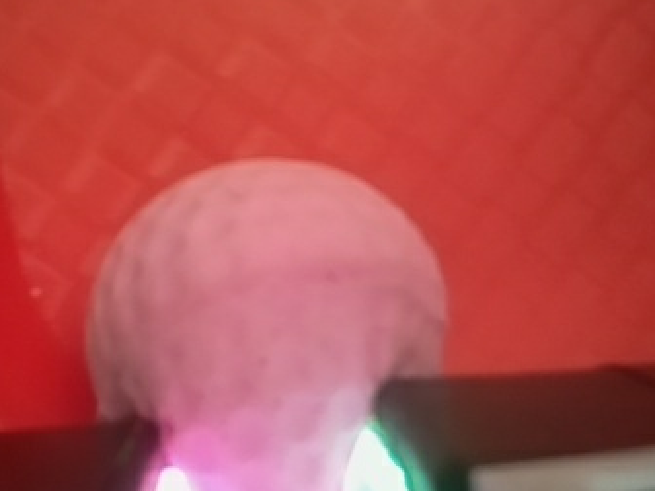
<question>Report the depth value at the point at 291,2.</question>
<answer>8.9 cm.</answer>
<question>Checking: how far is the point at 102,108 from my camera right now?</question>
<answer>8.7 cm.</answer>
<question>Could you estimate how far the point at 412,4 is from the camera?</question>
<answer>9.2 cm.</answer>
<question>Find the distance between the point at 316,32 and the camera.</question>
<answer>9.0 cm.</answer>
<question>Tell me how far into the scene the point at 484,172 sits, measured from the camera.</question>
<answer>9.7 cm.</answer>
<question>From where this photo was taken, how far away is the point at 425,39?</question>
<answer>9.3 cm.</answer>
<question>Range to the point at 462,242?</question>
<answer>9.8 cm.</answer>
